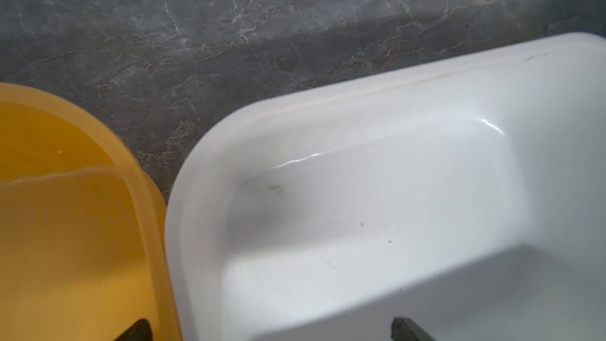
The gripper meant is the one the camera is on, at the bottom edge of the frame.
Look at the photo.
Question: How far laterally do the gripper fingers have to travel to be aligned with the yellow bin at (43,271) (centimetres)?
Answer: 12.4 to the left

